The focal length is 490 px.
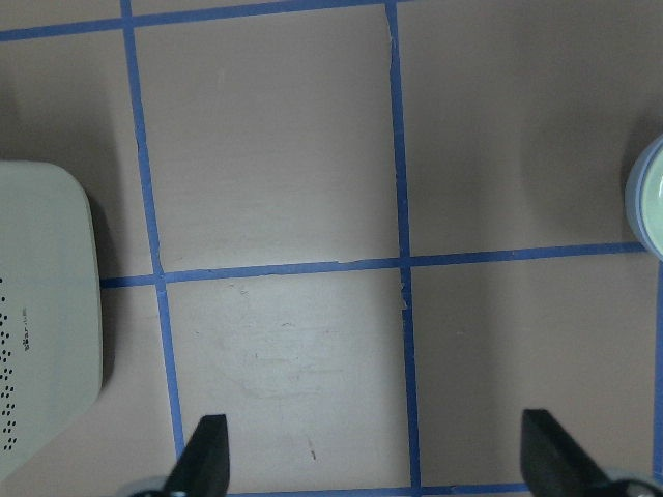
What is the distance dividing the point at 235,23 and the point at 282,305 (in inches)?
10.49

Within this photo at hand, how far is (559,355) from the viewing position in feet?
1.57

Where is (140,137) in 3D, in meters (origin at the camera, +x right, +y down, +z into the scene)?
(-0.188, -0.104, 0.457)

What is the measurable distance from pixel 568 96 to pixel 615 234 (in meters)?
0.14

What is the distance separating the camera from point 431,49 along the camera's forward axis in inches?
16.93

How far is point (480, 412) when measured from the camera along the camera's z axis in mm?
495

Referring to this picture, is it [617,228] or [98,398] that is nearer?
[617,228]

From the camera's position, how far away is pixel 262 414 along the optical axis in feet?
1.66

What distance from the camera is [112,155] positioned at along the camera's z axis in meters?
0.46

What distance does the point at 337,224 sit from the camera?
1.527ft

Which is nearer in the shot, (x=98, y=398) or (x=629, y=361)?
(x=629, y=361)

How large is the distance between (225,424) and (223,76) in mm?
377

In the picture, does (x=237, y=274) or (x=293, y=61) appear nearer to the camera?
(x=293, y=61)

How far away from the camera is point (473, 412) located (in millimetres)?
495

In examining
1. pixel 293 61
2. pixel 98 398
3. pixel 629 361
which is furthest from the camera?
pixel 98 398

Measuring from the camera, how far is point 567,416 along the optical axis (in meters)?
0.49

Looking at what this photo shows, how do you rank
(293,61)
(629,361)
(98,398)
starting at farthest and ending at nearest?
(98,398), (629,361), (293,61)

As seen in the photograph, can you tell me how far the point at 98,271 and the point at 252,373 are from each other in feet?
0.60

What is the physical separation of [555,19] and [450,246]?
21.9 centimetres

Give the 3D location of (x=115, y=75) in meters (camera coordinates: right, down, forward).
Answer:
(-0.207, -0.159, 0.446)

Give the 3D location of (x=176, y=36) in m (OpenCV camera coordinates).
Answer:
(-0.148, -0.190, 0.437)

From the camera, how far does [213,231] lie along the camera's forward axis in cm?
47.3

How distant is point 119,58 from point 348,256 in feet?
0.92
